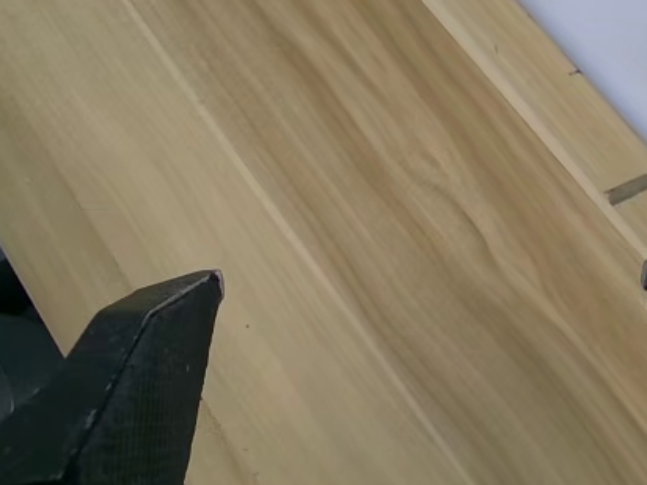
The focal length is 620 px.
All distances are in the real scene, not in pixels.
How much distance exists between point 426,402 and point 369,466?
0.032 meters

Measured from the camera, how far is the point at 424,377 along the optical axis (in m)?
0.242

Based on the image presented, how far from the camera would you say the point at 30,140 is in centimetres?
26.1

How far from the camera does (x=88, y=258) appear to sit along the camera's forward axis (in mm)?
246

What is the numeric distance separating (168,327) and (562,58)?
0.991 feet

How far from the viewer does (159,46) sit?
11.10 inches

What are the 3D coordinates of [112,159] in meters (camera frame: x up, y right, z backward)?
(0.034, -0.086, -0.260)

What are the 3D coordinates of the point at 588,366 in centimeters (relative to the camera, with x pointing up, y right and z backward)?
(-5.3, 11.2, -25.0)

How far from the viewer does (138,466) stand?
2.80 inches

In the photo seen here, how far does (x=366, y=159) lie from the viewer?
0.272 m

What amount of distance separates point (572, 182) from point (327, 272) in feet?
0.429

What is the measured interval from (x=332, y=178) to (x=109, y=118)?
98 mm

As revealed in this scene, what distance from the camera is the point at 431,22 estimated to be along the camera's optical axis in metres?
0.312

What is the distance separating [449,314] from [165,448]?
18.7 cm

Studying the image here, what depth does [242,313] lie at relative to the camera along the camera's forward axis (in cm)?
24.4

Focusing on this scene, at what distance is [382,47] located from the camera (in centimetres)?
29.8

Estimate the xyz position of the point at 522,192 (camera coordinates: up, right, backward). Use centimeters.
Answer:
(2.3, 9.3, -27.7)

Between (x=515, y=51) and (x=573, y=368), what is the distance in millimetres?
169
